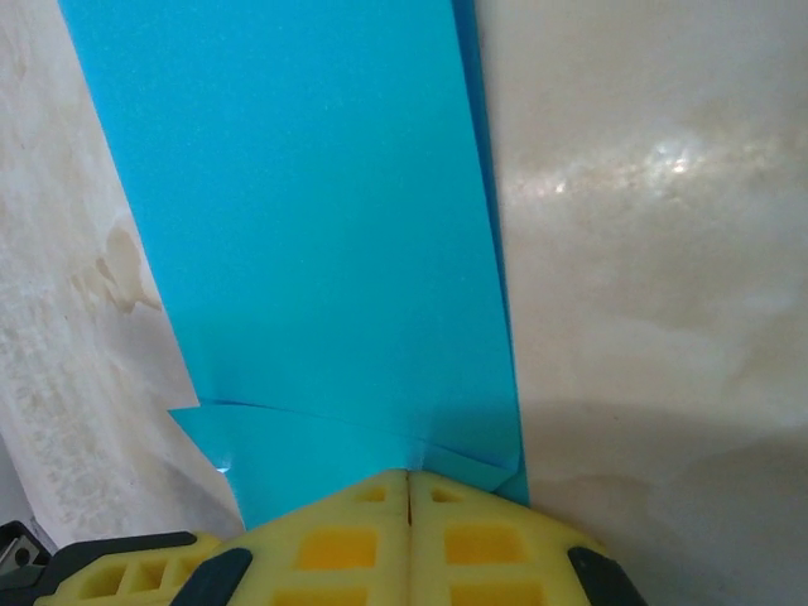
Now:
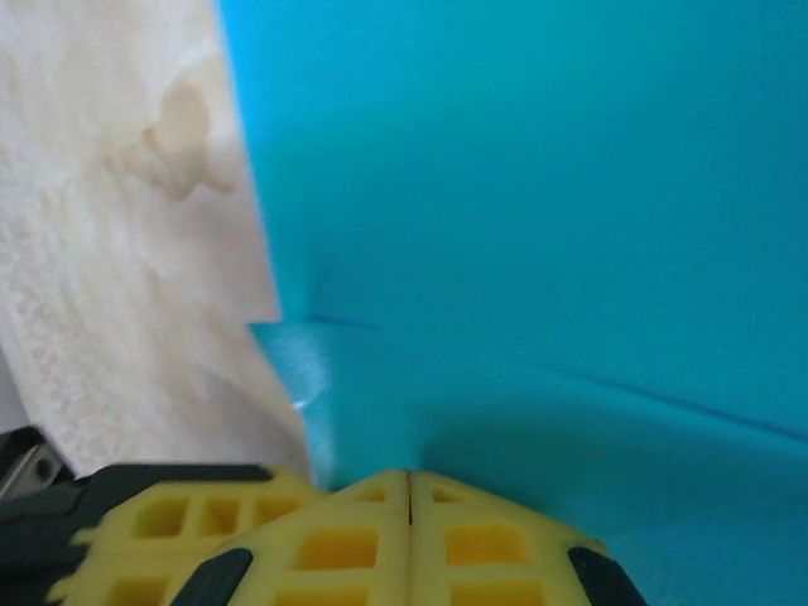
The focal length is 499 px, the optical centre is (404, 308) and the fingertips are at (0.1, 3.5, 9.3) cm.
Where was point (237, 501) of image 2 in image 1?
[164, 563]
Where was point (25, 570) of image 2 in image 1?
out of view
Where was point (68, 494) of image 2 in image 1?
[34, 571]
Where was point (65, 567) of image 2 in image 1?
out of view
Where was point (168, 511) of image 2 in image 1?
[109, 576]
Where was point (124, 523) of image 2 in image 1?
[73, 589]
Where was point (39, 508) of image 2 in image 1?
[13, 582]
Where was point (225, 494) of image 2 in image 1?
[155, 558]
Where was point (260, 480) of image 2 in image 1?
[184, 544]
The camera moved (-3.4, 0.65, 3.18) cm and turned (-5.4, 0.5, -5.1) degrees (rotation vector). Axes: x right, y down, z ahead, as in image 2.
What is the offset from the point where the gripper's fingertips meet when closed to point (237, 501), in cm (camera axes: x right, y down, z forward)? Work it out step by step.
Match in image 1: (164, 563)
Lens distortion: small
With the camera's turn undone = (164, 563) rotated by (5.4, -0.5, 5.1) degrees = (149, 486)
Shift in x = 149 - 237 = -88 px
Pixels from centre = 149 - 404 = -255 px
Depth = (focal length × move right - pixels from centre × move ahead) / shift = (499 × (-3.4) - (-255) × 3.18) / (-88) = (-1696.6 - (-810.9)) / (-88) = -885.7 / (-88) = 10.1 cm
Right of the camera = (x - centre x) × depth / focal length = (237 - 404) × 10.1 / 499 = -3.4 cm
Down from the camera = (y - centre y) × depth / focal length = (501 - 308) × 10.1 / 499 = 3.9 cm
From the fingertips = (right, down, depth) - fingertips = (-3.4, 3.9, 10.1) - (0.1, 3.5, 9.3) = (-3.5, 0.4, 0.8) cm
Would closing now pinch that exact spot? maybe
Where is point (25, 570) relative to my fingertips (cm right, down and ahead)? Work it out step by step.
Match in image 1: out of view, so can't triangulate
Estimated depth ≈ 9.3 cm
Right of the camera ≈ -7.2 cm
Down from the camera ≈ 5.0 cm
From the fingertips = (right, down, depth) - fingertips = (-7.2, 5.0, 9.3) - (0.1, 3.5, 9.3) = (-7.3, 1.5, 0.0) cm
Would closing now pinch that exact spot? no
